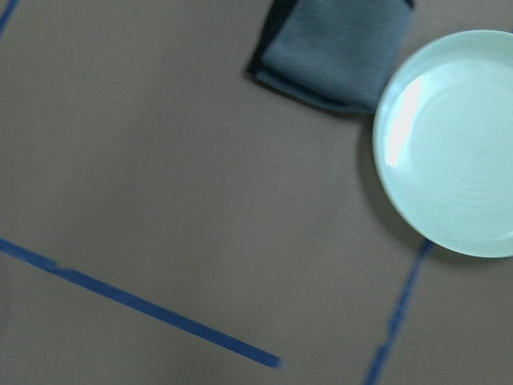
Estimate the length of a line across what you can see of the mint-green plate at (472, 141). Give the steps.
Physical size ≈ 18.2 cm
Edge pixels: (458, 32), (458, 253)
Size in pixels = 253 - 32 = 221 px
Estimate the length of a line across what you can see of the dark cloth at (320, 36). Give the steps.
Physical size ≈ 11.1 cm
Edge pixels: (266, 16), (394, 65)
Size in pixels = sqrt((394 - 266)^2 + (65 - 16)^2) = 137 px
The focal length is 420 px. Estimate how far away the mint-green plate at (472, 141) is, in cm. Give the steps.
Distance = focal length * physical size / size in pixels = 420 * 18.2 / 221 = 34.6 cm
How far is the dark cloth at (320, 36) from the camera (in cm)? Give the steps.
Distance = focal length * physical size / size in pixels = 420 * 11.1 / 137 = 34.0 cm
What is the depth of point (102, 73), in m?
0.346
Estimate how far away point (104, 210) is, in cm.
33.8
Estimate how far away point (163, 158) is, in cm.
34.3
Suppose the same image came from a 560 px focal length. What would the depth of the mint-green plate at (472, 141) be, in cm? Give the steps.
Distance = focal length * physical size / size in pixels = 560 * 18.2 / 221 = 46.1 cm
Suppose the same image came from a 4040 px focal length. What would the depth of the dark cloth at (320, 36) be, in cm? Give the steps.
Distance = focal length * physical size / size in pixels = 4040 * 11.1 / 137 = 327.3 cm
